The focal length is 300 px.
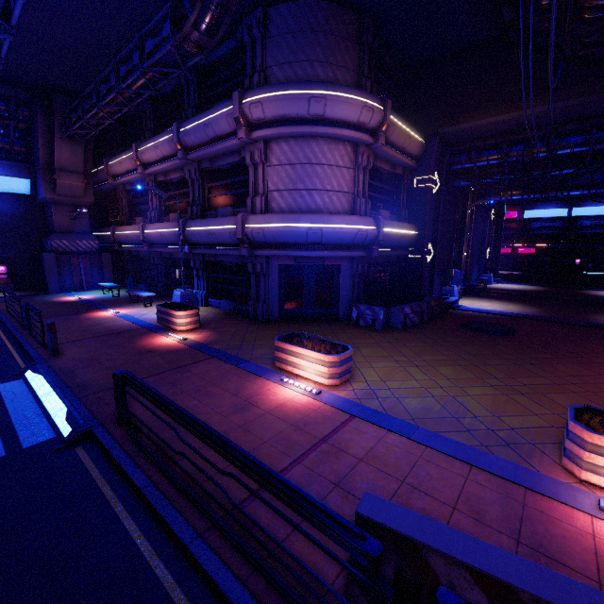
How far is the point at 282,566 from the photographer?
3.27 meters

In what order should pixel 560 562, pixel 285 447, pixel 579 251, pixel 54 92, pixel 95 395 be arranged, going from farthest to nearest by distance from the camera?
pixel 579 251 → pixel 54 92 → pixel 95 395 → pixel 285 447 → pixel 560 562

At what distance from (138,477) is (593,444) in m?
6.64

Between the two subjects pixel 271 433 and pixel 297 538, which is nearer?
pixel 297 538

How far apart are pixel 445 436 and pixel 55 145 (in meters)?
26.3

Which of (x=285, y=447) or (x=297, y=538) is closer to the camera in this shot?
(x=297, y=538)

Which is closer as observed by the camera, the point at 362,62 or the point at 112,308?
the point at 362,62

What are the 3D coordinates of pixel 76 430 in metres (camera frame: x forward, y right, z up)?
(5.56, -4.14, -2.37)

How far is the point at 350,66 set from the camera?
1209 centimetres

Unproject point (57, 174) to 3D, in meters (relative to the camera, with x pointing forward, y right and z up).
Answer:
(20.20, -16.38, 8.55)

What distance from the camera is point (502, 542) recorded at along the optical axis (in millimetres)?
3566

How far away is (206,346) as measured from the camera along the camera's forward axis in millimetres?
10242

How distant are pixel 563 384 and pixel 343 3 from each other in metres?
15.1

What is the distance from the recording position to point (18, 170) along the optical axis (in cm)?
2075

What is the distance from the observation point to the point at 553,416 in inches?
246

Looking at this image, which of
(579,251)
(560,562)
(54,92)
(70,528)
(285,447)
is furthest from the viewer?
(579,251)

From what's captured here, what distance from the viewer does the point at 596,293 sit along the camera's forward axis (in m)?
23.6

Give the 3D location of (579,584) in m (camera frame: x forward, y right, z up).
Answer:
(2.31, 2.13, -2.17)

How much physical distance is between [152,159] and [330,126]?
11566mm

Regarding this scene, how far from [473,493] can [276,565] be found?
289cm

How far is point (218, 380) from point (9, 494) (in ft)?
13.2

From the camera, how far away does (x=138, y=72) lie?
1183 centimetres

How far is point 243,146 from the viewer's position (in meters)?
13.3
